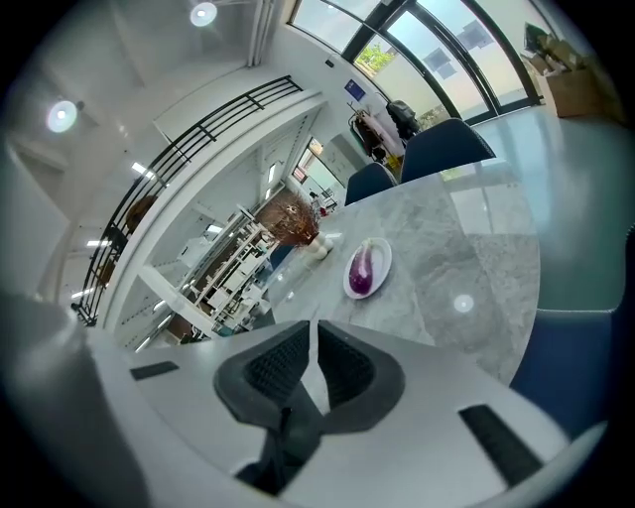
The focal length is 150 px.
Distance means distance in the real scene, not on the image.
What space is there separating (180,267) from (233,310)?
2426mm

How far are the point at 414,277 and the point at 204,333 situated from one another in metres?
3.376

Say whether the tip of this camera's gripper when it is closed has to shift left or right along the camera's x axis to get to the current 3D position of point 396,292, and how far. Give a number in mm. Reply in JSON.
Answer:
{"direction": "right", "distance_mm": 146}

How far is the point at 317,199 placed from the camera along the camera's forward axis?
195.89 inches

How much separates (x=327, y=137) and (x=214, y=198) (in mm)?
3556

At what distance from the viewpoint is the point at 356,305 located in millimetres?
287

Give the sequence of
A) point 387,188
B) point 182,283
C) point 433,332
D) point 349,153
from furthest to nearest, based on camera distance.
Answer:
point 349,153 > point 182,283 > point 387,188 > point 433,332

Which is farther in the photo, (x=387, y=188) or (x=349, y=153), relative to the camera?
(x=349, y=153)

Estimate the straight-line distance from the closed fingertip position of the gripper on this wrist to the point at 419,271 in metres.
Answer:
0.222

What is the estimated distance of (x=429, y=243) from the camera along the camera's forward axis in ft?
0.817

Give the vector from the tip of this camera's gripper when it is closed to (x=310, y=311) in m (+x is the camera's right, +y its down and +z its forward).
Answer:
(-0.011, 0.113, 0.286)

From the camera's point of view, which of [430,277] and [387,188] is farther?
[387,188]

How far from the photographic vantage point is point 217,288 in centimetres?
247.6

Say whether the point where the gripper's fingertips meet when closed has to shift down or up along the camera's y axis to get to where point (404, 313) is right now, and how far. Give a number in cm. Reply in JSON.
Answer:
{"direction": "down", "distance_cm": 4.2}

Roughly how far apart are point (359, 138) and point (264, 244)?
117.35 inches

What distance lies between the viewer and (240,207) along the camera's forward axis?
2445 mm

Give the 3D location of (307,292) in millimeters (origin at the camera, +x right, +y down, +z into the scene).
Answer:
(-31, 139, 485)

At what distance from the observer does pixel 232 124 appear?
2313 millimetres

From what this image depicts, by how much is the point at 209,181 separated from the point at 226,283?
1.855m

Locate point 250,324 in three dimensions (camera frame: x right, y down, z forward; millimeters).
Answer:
(-1423, 1611, 2891)

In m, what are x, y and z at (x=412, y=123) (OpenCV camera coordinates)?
(1.643, -2.181, 1.851)

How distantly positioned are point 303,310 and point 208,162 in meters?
3.055

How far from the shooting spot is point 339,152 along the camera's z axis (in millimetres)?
3494

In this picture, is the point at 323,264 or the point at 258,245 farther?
the point at 258,245

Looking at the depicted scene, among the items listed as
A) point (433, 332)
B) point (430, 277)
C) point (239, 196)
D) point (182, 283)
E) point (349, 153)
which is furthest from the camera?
point (239, 196)

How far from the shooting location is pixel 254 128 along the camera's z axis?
2310 mm

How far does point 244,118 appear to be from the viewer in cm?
230.8
